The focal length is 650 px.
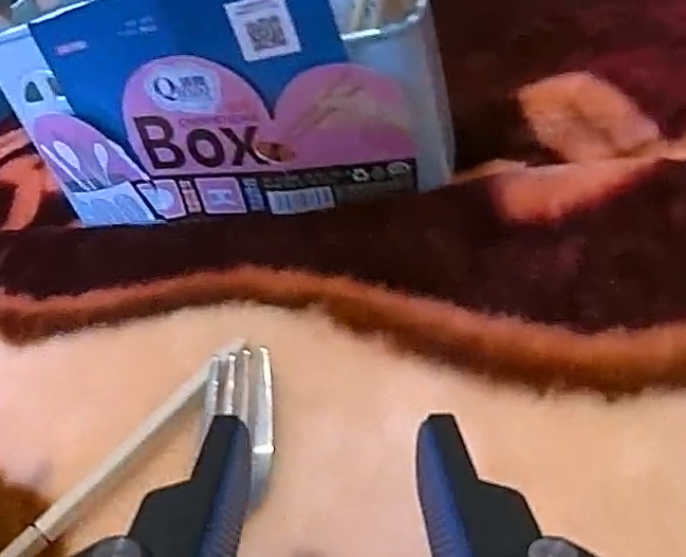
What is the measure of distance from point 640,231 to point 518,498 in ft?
0.452

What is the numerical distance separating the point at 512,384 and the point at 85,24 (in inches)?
7.57

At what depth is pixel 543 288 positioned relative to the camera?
0.195 metres

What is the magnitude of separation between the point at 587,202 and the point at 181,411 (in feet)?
0.502

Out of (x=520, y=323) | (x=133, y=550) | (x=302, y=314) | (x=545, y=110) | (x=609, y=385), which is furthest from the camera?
(x=545, y=110)

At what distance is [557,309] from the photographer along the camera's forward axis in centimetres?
18.8

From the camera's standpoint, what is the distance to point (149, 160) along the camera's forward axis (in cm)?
25.8

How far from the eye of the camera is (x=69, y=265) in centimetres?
27.7

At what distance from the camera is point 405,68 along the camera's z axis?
21.9cm

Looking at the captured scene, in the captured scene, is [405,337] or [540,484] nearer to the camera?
[540,484]

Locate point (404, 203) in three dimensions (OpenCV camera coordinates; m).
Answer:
(0.024, -0.029, 0.247)

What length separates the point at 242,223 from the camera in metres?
0.265

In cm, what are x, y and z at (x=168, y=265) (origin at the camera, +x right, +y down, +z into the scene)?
(-7.0, -0.5, 25.5)

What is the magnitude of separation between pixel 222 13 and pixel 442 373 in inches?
5.39

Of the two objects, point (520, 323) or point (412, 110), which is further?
point (412, 110)

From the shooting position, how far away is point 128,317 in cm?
23.6

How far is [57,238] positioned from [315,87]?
0.537 ft

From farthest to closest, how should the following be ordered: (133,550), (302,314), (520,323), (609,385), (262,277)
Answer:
(262,277) > (302,314) > (520,323) > (609,385) > (133,550)

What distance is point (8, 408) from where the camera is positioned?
21.6 cm

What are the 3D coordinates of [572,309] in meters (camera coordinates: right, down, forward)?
(0.069, 0.009, 0.186)

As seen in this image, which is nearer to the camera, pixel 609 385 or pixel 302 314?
pixel 609 385

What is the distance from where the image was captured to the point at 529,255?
8.18 inches

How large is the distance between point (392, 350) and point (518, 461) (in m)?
0.054
